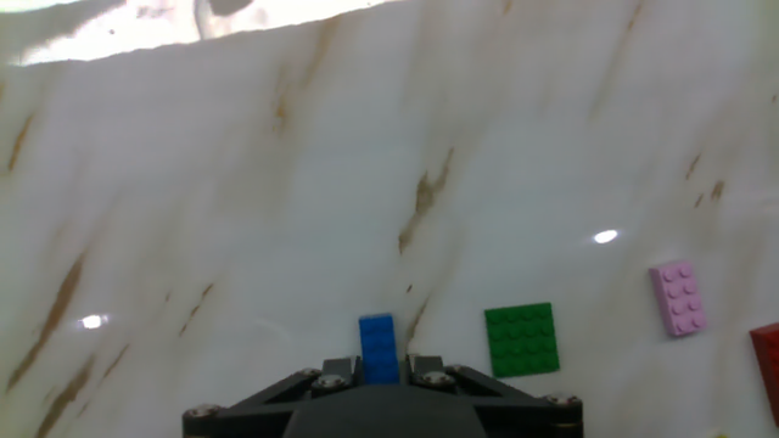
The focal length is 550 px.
From the image, estimate how long the pink brick located at (678, 298) really is. In cm, please.
3.5 centimeters.
How far do you reckon the pink brick located at (678, 298) is from the green brick located at (523, 338) (cm)?
7.5 centimeters.
Looking at this photo, what's the depth of the pink brick located at (678, 298) (cm)?
26.0 centimeters.
the depth at the small blue brick located at (379, 347) (cm)?
25.3 centimeters.
narrower than 3 centimeters, the pink brick located at (678, 298)? Write 1 for yes and 0 for no.
1
Estimate the green brick located at (523, 338)'s real width, not how big it looks in the image. In cm, please.
3.1 centimeters.
